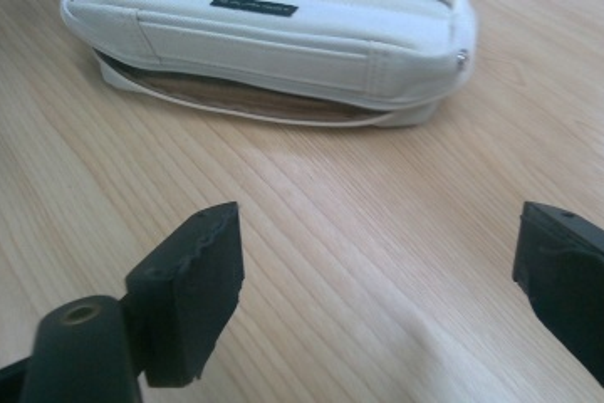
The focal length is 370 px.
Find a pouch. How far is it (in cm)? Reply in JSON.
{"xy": [277, 51], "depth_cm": 17.6}
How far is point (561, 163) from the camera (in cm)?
19.9
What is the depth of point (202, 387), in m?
0.14
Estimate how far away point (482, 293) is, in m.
0.16
